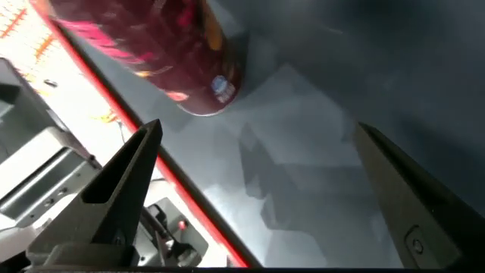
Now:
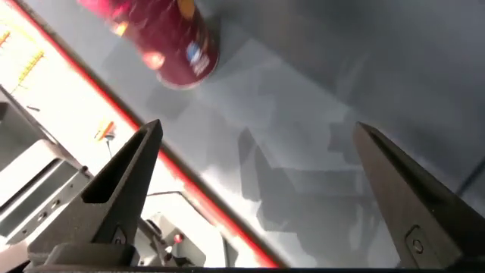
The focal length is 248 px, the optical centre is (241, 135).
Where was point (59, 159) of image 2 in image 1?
[67, 148]
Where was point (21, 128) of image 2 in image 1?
[31, 113]
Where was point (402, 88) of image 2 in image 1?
[436, 122]
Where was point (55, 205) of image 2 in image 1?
[62, 192]
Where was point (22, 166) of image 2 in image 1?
[30, 153]
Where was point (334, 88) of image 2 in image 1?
[358, 114]
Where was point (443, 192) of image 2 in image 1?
on the gripper
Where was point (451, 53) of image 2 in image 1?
out of view
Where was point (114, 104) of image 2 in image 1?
[121, 109]
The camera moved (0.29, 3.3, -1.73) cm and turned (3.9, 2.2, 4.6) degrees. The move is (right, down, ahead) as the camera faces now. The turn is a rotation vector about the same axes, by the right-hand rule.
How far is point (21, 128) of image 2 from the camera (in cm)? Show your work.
Match in image 1: (31, 113)
Lens distortion: small
Without the rotation = (31, 113) rotated by (-3.9, -2.2, -4.6) degrees = (14, 147)
Shift in y = 147 - 128 = 19 px
Pixels from centre = 147 - 135 = 12 px
Depth = (focal length * move down - pixels from centre * move ahead) / shift = (248 * 3.3 - 12 * (-1.73)) / 19 = (818.4 - (-20.76)) / 19 = 839.16 / 19 = 44.2 cm
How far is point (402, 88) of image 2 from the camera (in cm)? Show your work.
Match in image 1: (436, 122)
Lens distortion: small
Without the rotation = (436, 122) rotated by (-3.9, -2.2, -4.6) degrees = (420, 124)
Shift in y = 124 - 88 = 36 px
Pixels from centre = 124 - 135 = -11 px
Depth = (focal length * move down - pixels from centre * move ahead) / shift = (248 * 3.3 - (-11) * (-1.73)) / 36 = (818.4 - 19.03) / 36 = 799.37 / 36 = 22.2 cm
